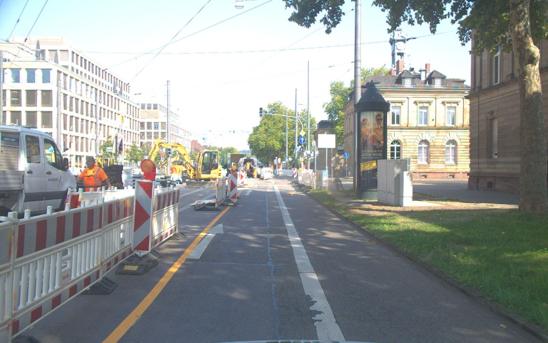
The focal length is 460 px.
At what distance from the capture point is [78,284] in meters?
4.92

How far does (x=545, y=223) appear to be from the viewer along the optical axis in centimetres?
1056

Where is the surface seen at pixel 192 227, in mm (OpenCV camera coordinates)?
(-2128, 1393, 11381)

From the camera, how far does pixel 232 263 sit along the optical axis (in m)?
7.55

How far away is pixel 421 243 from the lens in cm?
875

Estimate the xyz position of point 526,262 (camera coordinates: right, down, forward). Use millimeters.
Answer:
(3801, 1362, 7054)

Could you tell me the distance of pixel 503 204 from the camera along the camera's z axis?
16414mm

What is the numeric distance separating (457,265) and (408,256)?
1451mm

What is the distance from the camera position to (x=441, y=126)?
55.1 metres

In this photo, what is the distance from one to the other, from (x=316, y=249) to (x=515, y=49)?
7846 millimetres

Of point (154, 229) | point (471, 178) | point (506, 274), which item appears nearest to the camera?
point (506, 274)

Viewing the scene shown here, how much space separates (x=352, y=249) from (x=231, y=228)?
3801 mm

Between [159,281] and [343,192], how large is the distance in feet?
65.6

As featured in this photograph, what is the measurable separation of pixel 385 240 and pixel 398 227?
1.63 meters

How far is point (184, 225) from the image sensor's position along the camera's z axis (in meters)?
12.0

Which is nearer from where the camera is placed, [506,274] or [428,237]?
[506,274]

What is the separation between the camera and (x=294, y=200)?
2192cm

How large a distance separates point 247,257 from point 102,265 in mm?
2912

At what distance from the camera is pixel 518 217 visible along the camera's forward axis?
11545mm

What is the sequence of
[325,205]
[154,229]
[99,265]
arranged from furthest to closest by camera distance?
[325,205] > [154,229] > [99,265]

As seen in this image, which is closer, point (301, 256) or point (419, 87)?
point (301, 256)

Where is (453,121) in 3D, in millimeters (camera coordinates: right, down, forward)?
(22155, -5659, 58475)

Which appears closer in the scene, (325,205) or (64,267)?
(64,267)
